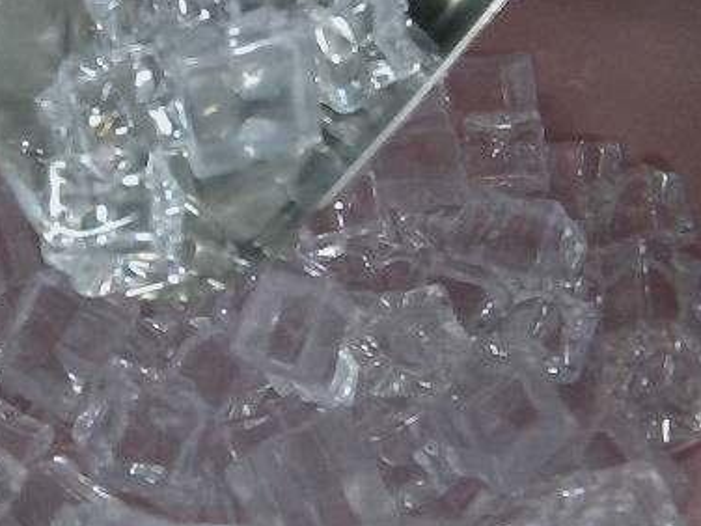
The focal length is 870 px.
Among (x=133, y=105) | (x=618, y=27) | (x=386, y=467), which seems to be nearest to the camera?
(x=133, y=105)

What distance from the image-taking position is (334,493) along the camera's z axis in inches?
7.10

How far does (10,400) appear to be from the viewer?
17.3cm

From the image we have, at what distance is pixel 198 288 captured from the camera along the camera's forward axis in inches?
6.11

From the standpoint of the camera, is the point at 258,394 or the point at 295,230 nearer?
the point at 295,230

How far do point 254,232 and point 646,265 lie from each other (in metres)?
0.10

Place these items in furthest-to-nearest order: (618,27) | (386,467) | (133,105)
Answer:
(618,27) > (386,467) > (133,105)

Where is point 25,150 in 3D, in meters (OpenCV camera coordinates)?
(-0.062, -0.022, 0.161)

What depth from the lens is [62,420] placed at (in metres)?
0.18

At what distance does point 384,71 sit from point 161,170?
48 mm

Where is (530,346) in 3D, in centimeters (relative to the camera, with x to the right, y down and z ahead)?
(4.0, 1.9, 20.4)

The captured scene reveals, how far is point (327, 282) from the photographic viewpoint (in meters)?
0.20

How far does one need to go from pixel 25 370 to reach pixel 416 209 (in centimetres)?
10.2

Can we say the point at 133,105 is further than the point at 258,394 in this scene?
No

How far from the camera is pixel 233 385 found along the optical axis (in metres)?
0.19

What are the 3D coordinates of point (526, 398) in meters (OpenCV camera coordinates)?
(0.038, 0.029, 0.196)

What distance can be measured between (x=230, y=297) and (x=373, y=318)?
0.03 meters

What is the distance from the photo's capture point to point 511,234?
0.22m

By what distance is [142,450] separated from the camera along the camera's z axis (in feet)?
0.58

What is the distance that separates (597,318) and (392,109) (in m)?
0.08

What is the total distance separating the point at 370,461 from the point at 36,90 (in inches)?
4.03

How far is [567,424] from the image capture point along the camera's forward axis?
0.20 meters
